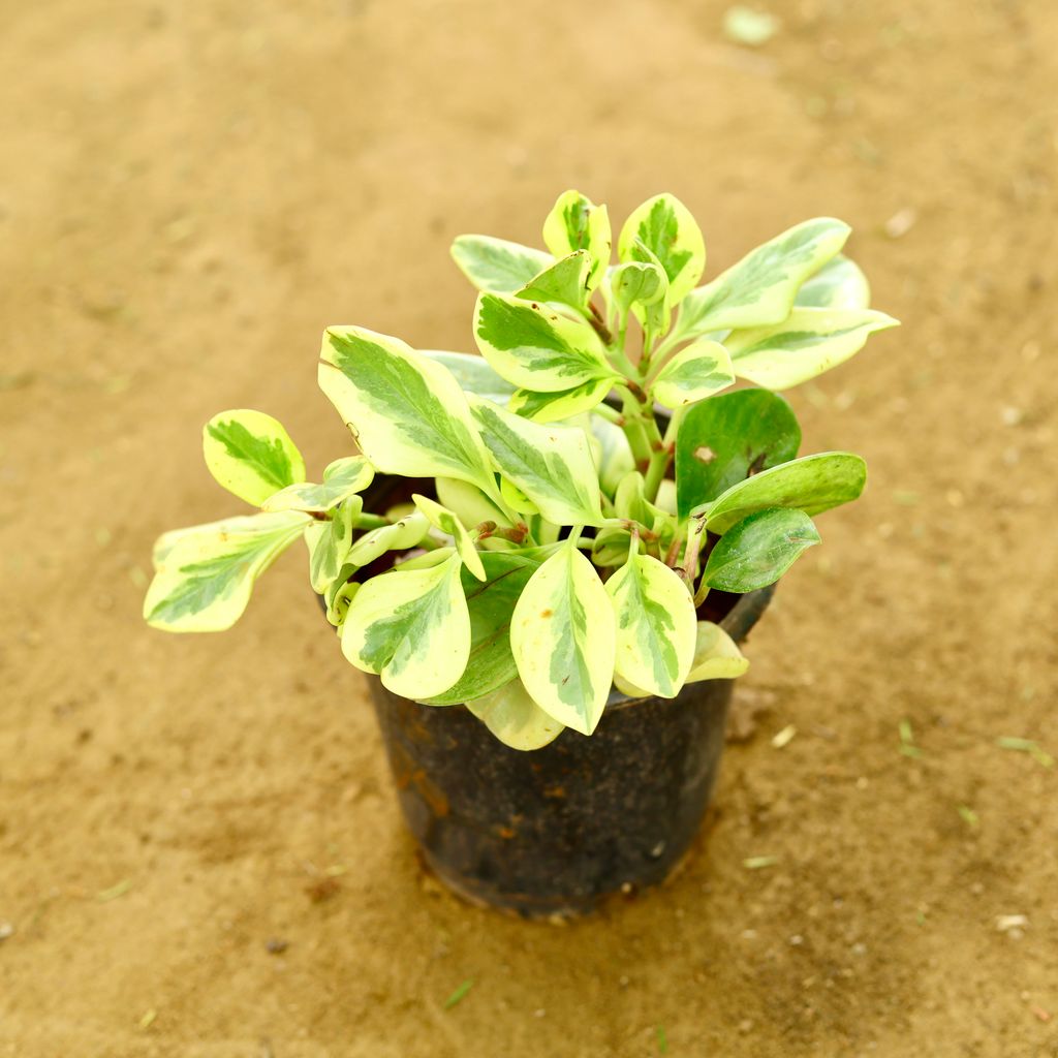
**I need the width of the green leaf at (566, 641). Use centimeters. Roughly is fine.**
~3 centimeters

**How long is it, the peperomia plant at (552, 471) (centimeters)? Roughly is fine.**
~23 centimeters

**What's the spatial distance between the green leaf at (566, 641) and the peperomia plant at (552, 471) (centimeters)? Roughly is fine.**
~5 centimeters

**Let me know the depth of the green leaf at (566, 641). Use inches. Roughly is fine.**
~19 inches

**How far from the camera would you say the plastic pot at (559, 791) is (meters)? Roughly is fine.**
~0.59 meters

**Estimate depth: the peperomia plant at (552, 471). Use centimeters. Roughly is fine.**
~50 centimeters

